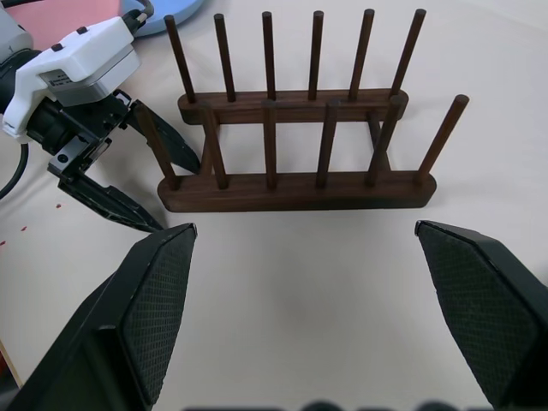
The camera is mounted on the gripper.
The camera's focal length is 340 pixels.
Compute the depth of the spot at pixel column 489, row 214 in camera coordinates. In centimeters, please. 23.3 cm
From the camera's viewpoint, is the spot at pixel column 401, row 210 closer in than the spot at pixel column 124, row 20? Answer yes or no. no
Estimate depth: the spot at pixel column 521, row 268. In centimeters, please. 7.0 cm
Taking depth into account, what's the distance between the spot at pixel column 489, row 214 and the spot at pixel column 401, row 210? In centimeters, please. 6.0 cm
